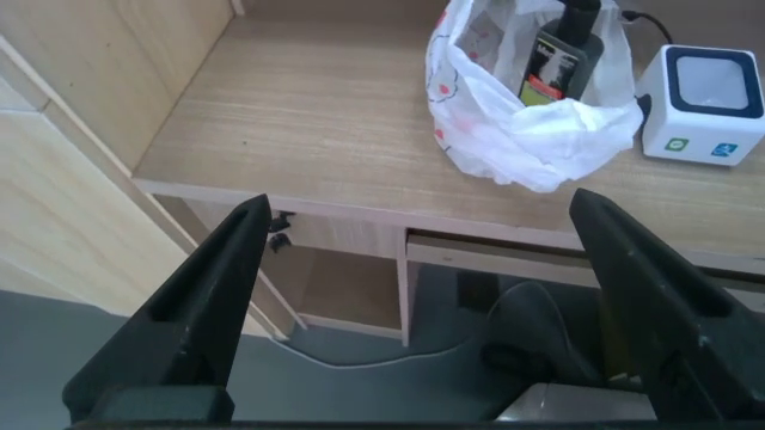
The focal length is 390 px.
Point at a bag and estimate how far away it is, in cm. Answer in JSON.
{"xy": [534, 147], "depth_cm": 27.5}
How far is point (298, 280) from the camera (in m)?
0.83
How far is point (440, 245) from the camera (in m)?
0.43
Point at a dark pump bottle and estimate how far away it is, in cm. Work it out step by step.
Position in the image: (567, 49)
Edge pixels: (533, 44), (596, 62)
Apparent size = sqrt((596 - 533)^2 + (62 - 44)^2) = 66 px
Real size ≈ 5.9 cm
Depth = focal length * real size / apparent size = 390 * 5.9 / 66 = 34.9 cm
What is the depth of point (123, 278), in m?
0.66
